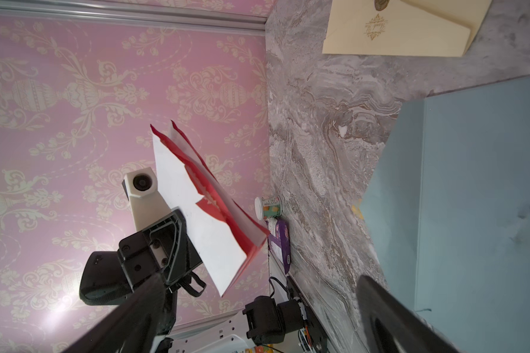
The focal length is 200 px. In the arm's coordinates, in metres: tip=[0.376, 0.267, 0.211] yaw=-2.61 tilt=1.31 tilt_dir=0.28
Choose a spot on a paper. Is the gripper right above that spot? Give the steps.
Paper: at (207, 231)
Going straight down, the gripper lands at: (522, 233)
Offset right in the picture ≈ -0.065 m
Offset up in the picture ≈ -0.002 m
Picture right, in the arm's axes = (cos(yaw), sin(yaw)) = (cos(-2.61), sin(-2.61)) = (-0.862, -0.507)
Picture up, in the arm's axes = (-sin(yaw), cos(yaw)) = (0.507, -0.862)
Move = offset right × picture right + offset up × picture up = -0.065 × (-0.862, -0.507) + (-0.002) × (0.507, -0.862) = (0.055, 0.035) m
Target = tip + move = (0.376, 0.267) + (0.055, 0.035) = (0.431, 0.302) m
Distance to move = √(0.055² + 0.035²) = 0.065 m
Lined up (within 0.02 m)? 0.065 ≥ 0.02, so no
